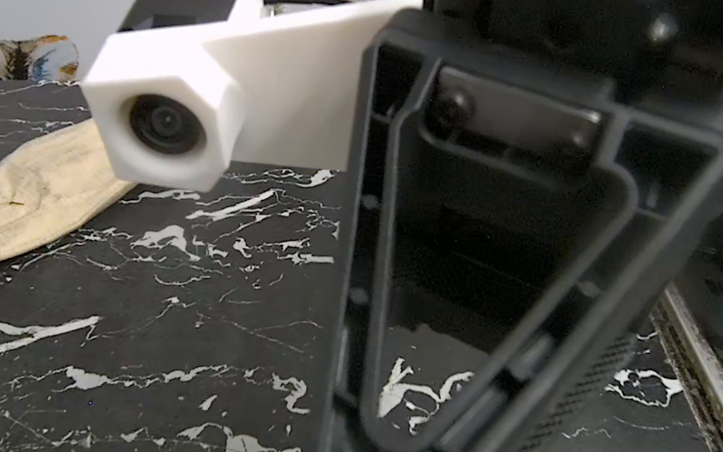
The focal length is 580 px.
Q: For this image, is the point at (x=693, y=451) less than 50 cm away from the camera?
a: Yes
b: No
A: a
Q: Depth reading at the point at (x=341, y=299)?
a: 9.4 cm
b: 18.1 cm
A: a
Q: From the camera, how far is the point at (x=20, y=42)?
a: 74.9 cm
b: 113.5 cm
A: a
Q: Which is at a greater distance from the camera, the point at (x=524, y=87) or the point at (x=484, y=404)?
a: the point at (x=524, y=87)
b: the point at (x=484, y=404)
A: a
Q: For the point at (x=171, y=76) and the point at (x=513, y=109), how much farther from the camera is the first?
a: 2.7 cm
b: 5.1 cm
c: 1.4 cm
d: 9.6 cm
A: a
